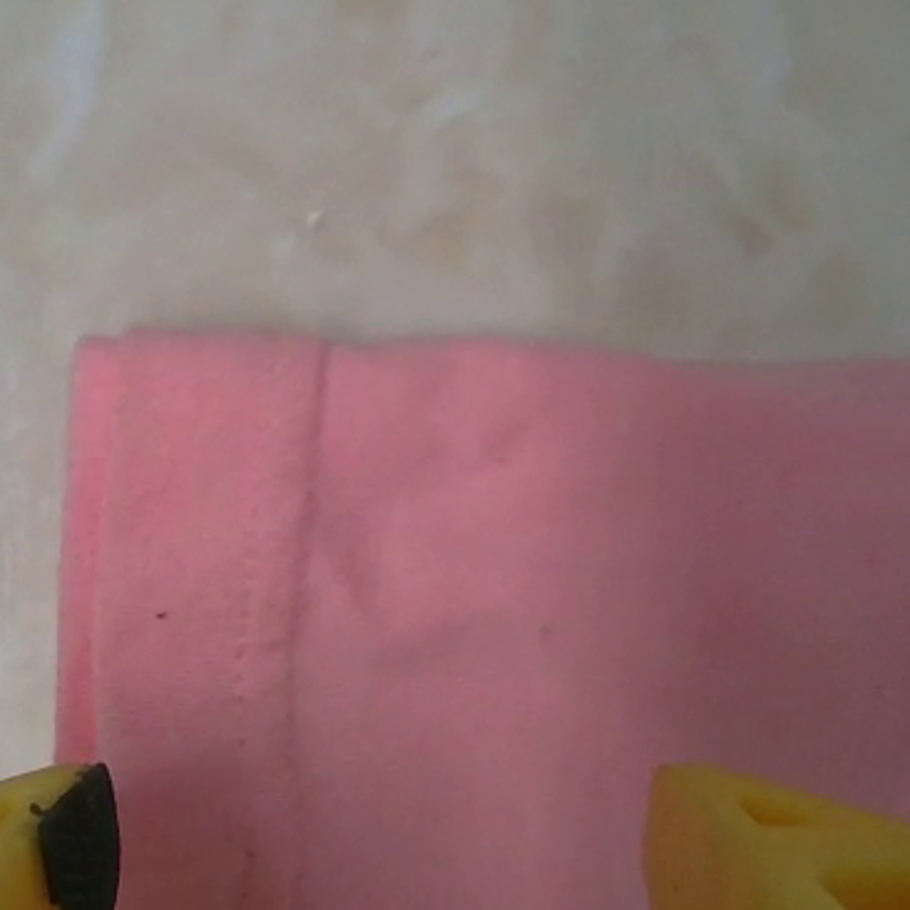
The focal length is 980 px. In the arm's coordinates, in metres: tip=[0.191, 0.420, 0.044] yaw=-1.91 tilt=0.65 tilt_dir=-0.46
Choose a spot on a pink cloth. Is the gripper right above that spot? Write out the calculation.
Pink cloth: pixel (406, 602)
Spot straight below the gripper: (357, 772)
Offset right in the image ≈ 0.007 m
Offset up in the image ≈ 0.020 m
Image right, in the arm's axes = (cos(yaw), sin(yaw)) = (cos(-1.91), sin(-1.91)) = (-0.333, -0.943)
Image up, in the arm's axes = (-sin(yaw), cos(yaw)) = (0.943, -0.333)
Move = offset right × image right + offset up × image up = 0.007 × (-0.333, -0.943) + 0.020 × (0.943, -0.333) = (0.017, -0.013) m
New position = tip + move = (0.191, 0.420) + (0.017, -0.013) = (0.208, 0.407) m
Length of the move = √(0.017² + (-0.013)²) = 0.021 m
Lined up (within 0.02 m)? 0.021 ≥ 0.02, so no
